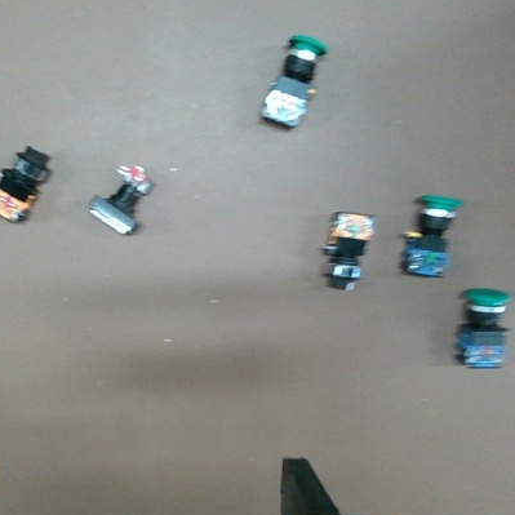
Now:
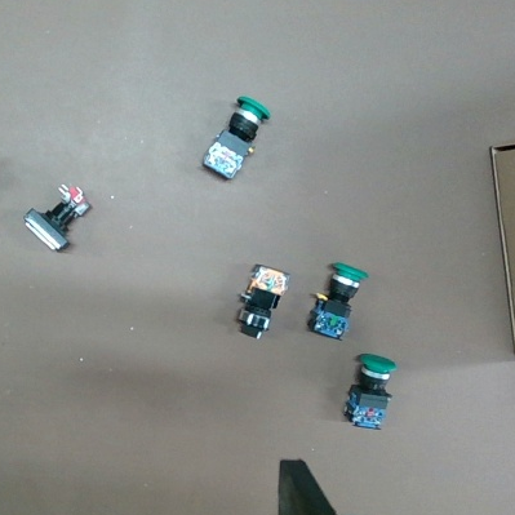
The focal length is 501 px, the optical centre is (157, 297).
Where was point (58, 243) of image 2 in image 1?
[127, 226]
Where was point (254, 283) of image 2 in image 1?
[336, 232]
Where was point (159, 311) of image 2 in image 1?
[239, 279]
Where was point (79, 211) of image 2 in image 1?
[142, 189]
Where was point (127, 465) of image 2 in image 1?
[230, 441]
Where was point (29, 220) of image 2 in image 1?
[94, 207]
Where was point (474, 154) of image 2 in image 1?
out of view
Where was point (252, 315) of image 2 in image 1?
[339, 266]
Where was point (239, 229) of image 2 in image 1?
[311, 178]
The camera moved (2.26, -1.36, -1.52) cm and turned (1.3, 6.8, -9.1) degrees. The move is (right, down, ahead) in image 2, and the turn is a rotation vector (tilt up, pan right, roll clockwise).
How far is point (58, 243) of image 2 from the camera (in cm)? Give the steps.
Same point in image 1: (127, 226)
Lens distortion: small
Corrected for the turn = (127, 226) rotated by (-1.3, -6.8, 9.1) degrees = (78, 228)
Shift in x = 78 − 58 = 20 px
Pixels from centre = 78 − 157 = -79 px
Depth = (focal length × move right − pixels from centre × move ahead) ÷ shift = (501 × 2.26 − (-79) × (-1.52)) ÷ 20 = (1132.26 − 120.08) ÷ 20 = 1012.18 ÷ 20 = 50.6 cm
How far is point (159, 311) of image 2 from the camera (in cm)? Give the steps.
Same point in image 1: (239, 279)
Lens distortion: small
Corrected for the turn = (239, 279) rotated by (-1.3, -6.8, 9.1) degrees = (180, 299)
Shift in x = 180 − 159 = 21 px
Pixels from centre = 180 − 157 = 23 px
Depth = (focal length × move right − pixels from centre × move ahead) ÷ shift = (501 × 2.26 − 23 × (-1.52)) ÷ 21 = (1132.26 − (-34.96)) ÷ 21 = 1167.22 ÷ 21 = 55.6 cm
